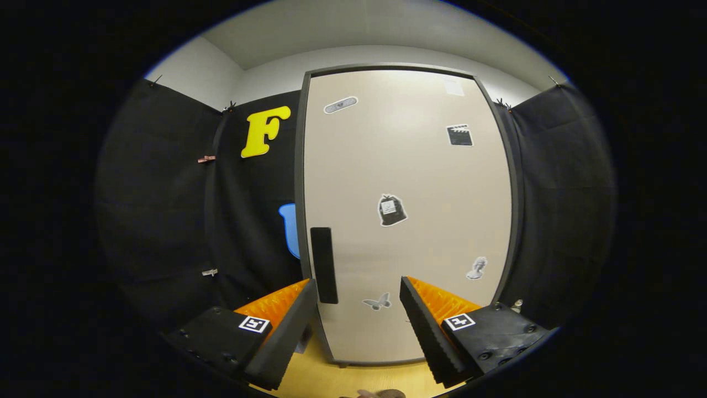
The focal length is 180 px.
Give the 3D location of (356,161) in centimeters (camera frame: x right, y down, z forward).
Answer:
(-0.2, -7.6, 26.3)

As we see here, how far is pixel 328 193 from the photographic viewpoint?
271 millimetres

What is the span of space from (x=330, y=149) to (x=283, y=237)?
0.64 m

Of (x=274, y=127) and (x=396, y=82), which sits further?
(x=274, y=127)

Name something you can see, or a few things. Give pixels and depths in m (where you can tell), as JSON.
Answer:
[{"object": "small bust", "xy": [476, 267], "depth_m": 0.243}, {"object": "butterfly", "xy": [376, 304]}, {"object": "pale ceiling", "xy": [364, 27]}, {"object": "clapperboard", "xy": [459, 135], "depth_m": 0.238}]

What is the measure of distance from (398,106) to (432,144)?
0.09m

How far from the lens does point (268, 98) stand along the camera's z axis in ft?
2.41

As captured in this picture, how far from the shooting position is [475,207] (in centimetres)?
24.0

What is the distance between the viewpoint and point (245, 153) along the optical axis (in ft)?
2.50

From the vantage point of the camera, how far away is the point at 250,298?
0.73m

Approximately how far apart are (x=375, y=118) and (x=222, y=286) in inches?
42.76

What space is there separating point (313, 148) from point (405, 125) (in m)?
0.15

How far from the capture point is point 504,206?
0.748ft

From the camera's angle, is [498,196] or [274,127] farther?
[274,127]

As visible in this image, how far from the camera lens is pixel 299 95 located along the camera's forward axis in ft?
2.39

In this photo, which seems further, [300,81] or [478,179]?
[300,81]

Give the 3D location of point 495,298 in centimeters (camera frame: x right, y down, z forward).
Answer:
(27.1, 20.8, 22.8)

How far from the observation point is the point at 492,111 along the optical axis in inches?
8.71
